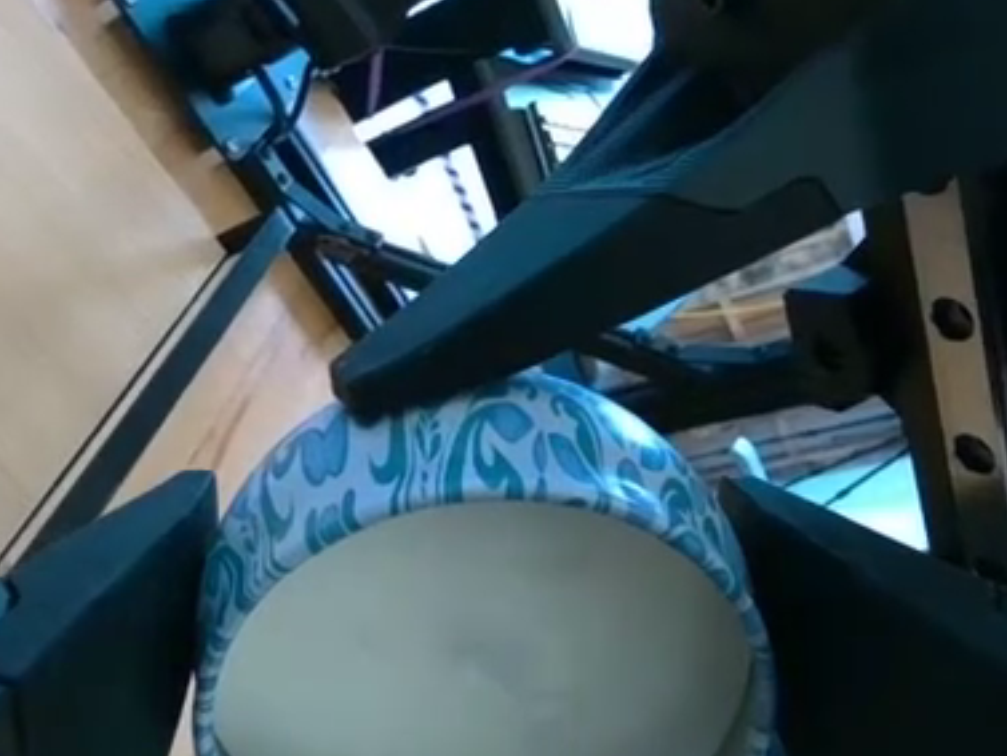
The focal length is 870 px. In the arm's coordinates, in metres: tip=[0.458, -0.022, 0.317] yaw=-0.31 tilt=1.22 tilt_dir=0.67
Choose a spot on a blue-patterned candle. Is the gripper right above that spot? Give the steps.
Blue-patterned candle: pixel (487, 594)
Spot straight below the gripper: (464, 511)
Offset right in the picture ≈ -0.010 m, ignoring height (the point only appears right of the landing spot because of the viewpoint)
Offset up in the picture ≈ -0.014 m
Picture right, in the arm's axes = (cos(yaw), sin(yaw)) = (cos(-0.31), sin(-0.31)) = (0.952, -0.305)
Picture up, in the arm's axes = (-sin(yaw), cos(yaw)) = (0.305, 0.952)
Move = offset right × picture right + offset up × picture up = -0.010 × (0.952, -0.305) + (-0.014) × (0.305, 0.952) = (-0.014, -0.010) m
Target = tip + move = (0.458, -0.022) + (-0.014, -0.010) = (0.444, -0.032) m
Distance to move = √((-0.014)² + (-0.010)²) = 0.017 m
Lined up (within 0.02 m)? 0.017 < 0.02, so yes
